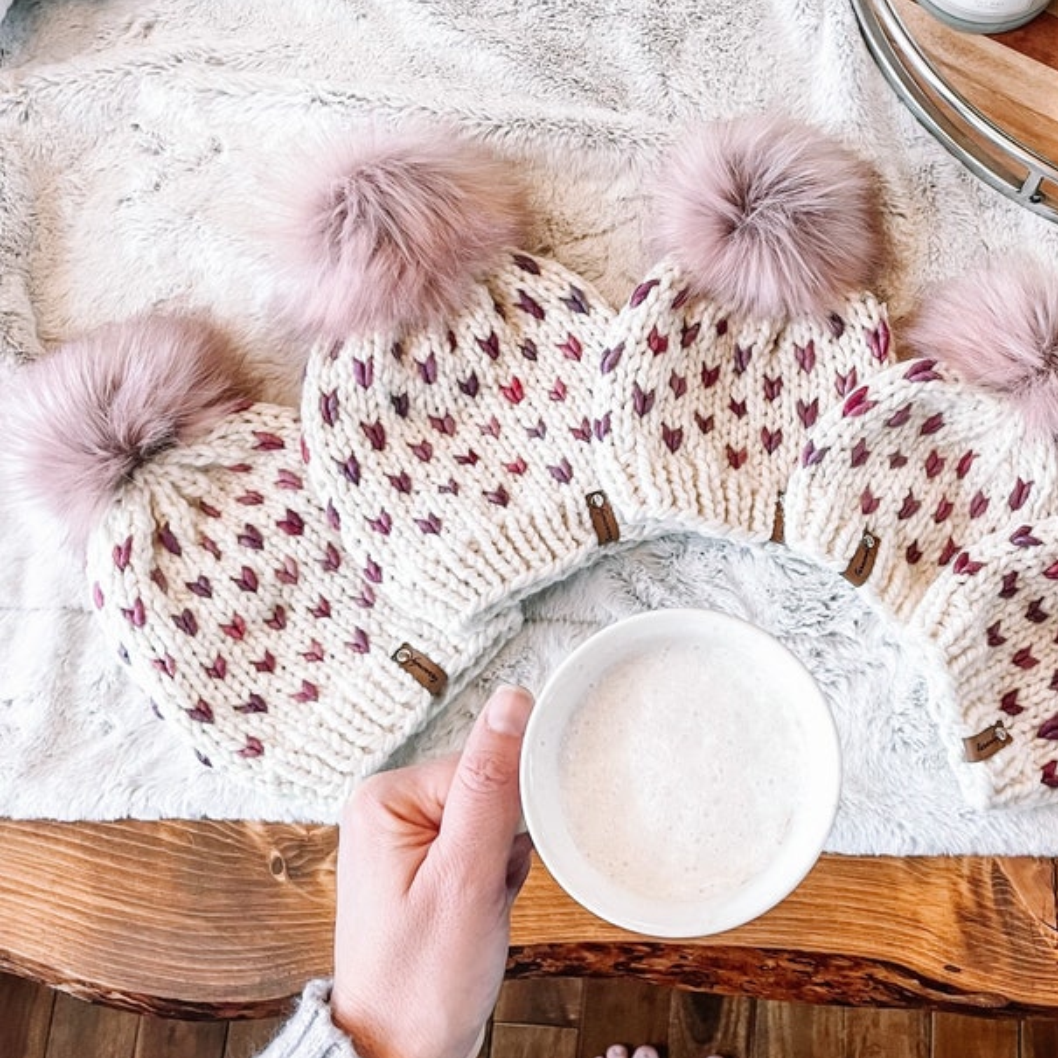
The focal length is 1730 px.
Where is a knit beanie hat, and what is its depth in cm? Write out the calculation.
Pixel: (446, 382)
Endpoints: (390, 144), (502, 604)
Span in the image = sqrt((502 - 390)^2 + (604 - 144)^2) = 473 px
Real span: about 25.8 cm
Depth = focal length * real span / span in the image = 1730 * 25.8 / 473 = 94.4 cm
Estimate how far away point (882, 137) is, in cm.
100.4
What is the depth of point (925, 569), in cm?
94.2
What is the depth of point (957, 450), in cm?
94.6
